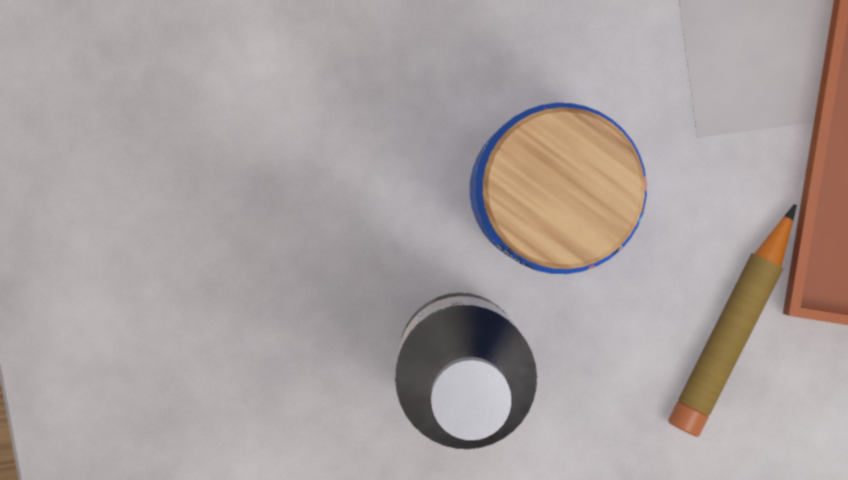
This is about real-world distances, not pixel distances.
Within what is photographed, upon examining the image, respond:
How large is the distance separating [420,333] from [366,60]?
19.3 cm

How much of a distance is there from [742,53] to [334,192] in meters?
0.210

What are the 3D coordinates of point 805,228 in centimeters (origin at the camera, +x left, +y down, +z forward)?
(-18.3, -0.6, 97.6)

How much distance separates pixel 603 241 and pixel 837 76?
0.622 feet

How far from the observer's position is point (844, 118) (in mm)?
989

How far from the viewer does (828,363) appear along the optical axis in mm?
995

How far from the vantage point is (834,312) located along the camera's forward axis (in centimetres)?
98.8

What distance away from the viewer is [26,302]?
995 mm

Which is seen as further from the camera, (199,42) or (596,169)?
(199,42)

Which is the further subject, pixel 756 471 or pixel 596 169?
pixel 756 471

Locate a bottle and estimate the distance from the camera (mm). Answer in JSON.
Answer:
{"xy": [464, 372], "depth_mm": 764}

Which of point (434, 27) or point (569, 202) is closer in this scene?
point (569, 202)

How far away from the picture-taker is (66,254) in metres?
0.994

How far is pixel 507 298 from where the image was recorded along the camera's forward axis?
0.995m

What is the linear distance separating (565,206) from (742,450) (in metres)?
0.209

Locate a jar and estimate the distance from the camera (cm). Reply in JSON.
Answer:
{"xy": [559, 188], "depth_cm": 85.3}

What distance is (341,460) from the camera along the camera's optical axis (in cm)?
99.6

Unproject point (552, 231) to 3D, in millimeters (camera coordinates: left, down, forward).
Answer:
(-54, -4, 853)

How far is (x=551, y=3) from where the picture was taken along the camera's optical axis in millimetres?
992
